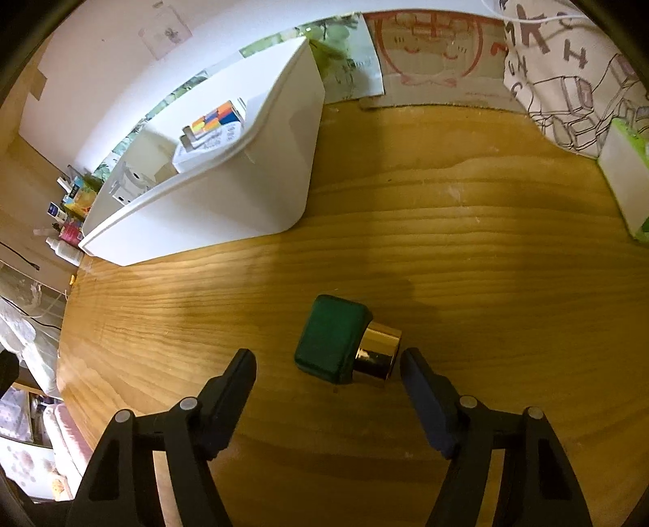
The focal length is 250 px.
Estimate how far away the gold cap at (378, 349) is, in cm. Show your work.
Real size ≈ 2.2 cm
Endpoints: (370, 375), (386, 327)
Size in pixels = √((386 − 370)² + (375 − 327)²) = 51 px
Depth = focal length × real size / size in pixels = 250 × 2.2 / 51 = 10.8 cm
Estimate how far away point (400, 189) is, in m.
0.173
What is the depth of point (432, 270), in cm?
14.8
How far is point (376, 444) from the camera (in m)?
0.126
